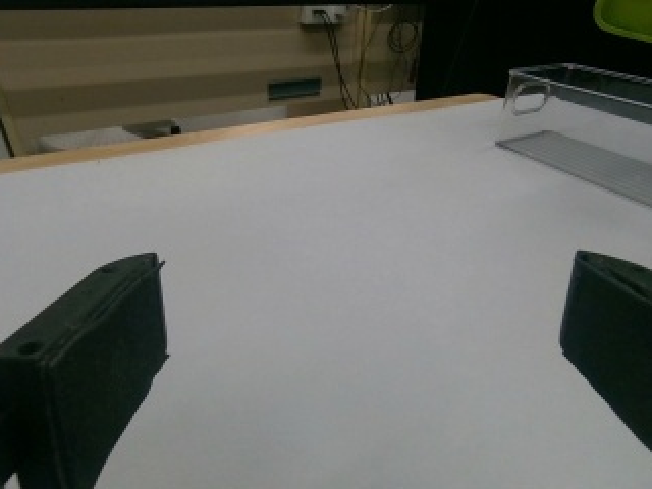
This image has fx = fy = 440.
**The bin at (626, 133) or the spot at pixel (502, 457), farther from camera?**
The bin at (626, 133)

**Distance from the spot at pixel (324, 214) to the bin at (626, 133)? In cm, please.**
25.4 cm

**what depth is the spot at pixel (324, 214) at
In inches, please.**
12.6 in

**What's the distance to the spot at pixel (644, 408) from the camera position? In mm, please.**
77 mm

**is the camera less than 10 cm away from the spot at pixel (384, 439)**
Nope

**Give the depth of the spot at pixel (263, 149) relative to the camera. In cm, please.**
42.8 cm

